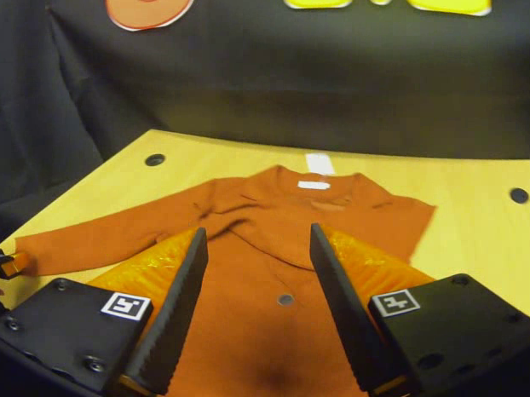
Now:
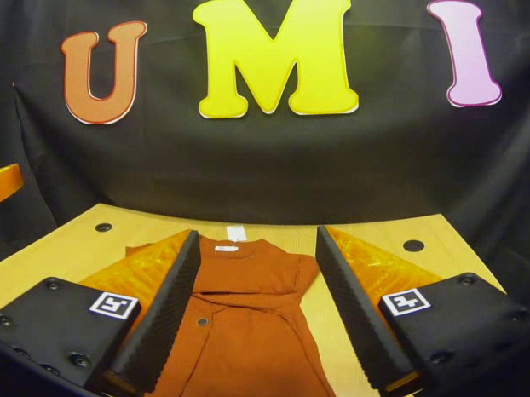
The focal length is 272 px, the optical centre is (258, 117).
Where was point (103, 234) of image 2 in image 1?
[154, 169]
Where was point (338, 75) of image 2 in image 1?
out of view
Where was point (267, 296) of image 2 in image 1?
hidden
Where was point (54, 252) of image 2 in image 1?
[96, 197]
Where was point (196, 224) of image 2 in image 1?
[274, 152]
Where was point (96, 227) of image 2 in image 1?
[146, 160]
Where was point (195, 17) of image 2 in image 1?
out of view
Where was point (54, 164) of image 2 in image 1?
[97, 90]
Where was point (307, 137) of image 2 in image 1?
[426, 40]
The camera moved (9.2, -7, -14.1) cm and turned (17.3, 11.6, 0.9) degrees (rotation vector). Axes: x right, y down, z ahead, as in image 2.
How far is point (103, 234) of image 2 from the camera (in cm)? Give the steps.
Same point in image 1: (154, 169)
Lens distortion: too large to triangulate
Depth by eye ≈ 60.7 cm
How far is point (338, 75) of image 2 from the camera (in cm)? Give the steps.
Same point in image 1: out of view, so can't triangulate
Depth by eye ≈ 57.1 cm
